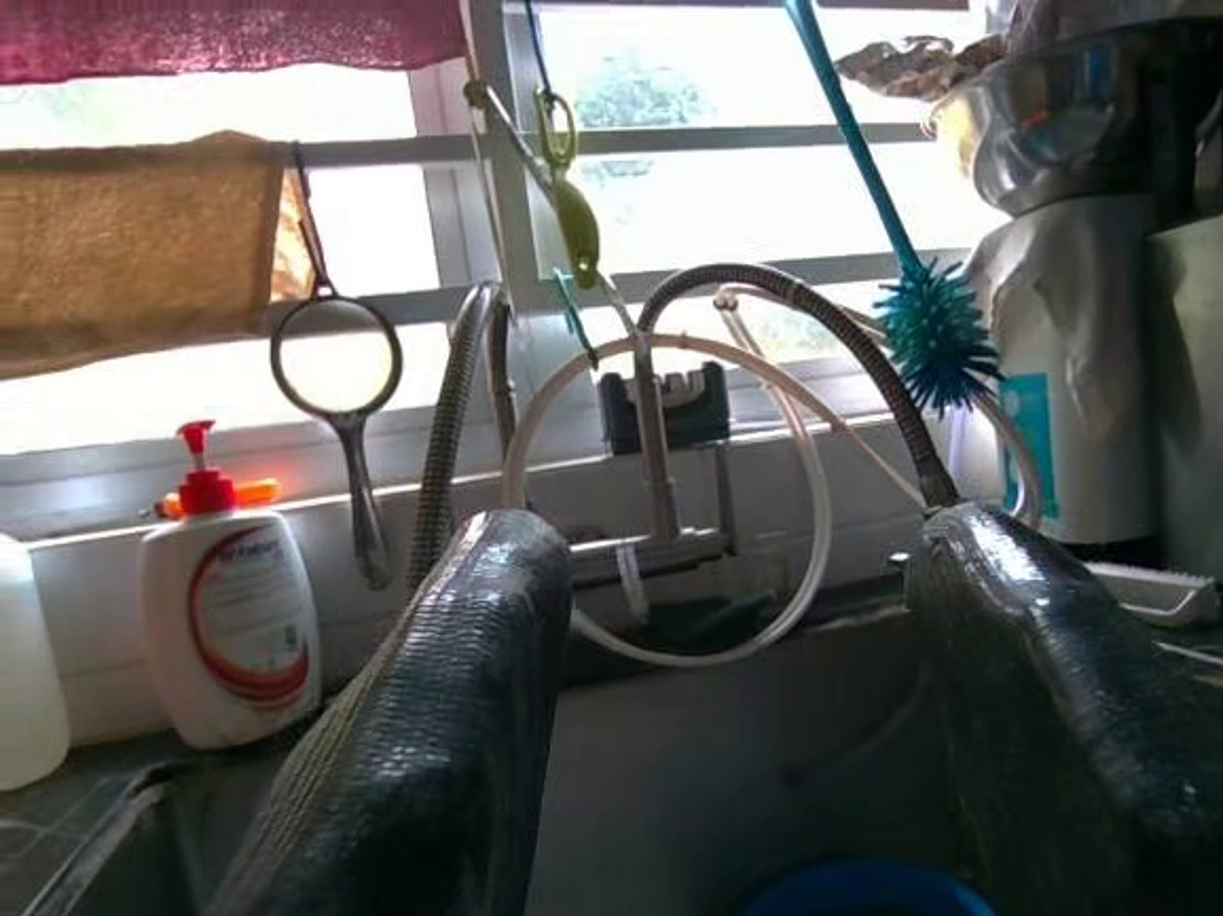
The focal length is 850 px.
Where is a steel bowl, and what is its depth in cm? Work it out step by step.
Location: (1046, 127)
Edge pixels: (1073, 41), (1102, 192)
Apparent size = √((1102 − 1073)² + (192 − 41)²) = 154 px
Physical size ≈ 9.4 cm
Depth = focal length × physical size / apparent size = 850 × 9.4 / 154 = 51.9 cm
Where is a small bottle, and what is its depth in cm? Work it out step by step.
Location: (227, 608)
Edge pixels: (186, 426), (253, 738)
Apparent size = √((253 − 186)² + (738 − 426)²) = 319 px
Physical size ≈ 18.1 cm
Depth = focal length × physical size / apparent size = 850 × 18.1 / 319 = 48.2 cm
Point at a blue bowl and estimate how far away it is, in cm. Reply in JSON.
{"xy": [830, 889], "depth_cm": 57.7}
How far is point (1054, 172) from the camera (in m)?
0.560
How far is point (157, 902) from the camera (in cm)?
42.5
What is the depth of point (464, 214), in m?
0.629
